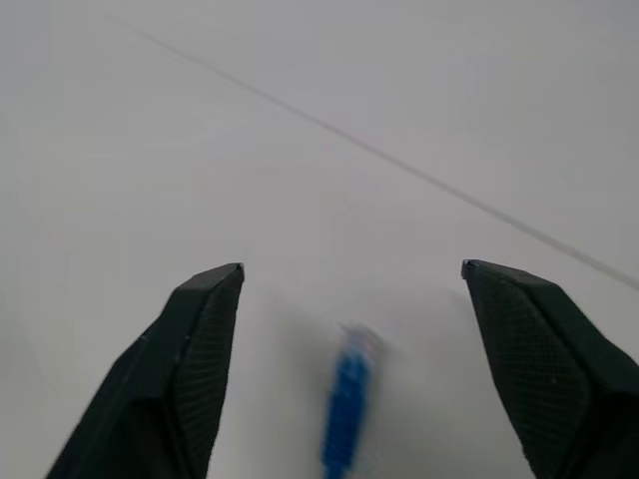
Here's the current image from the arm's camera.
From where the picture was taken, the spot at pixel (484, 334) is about 92 mm away.
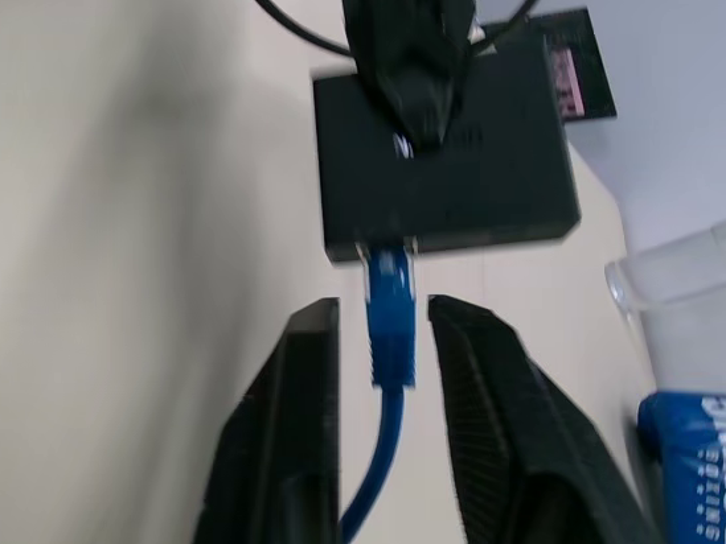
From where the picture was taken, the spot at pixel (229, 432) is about 66 mm away.
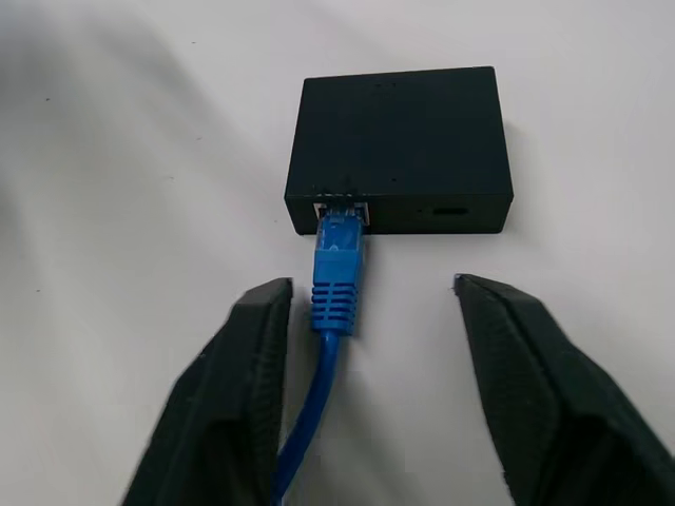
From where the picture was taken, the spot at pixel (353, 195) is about 103 mm away.
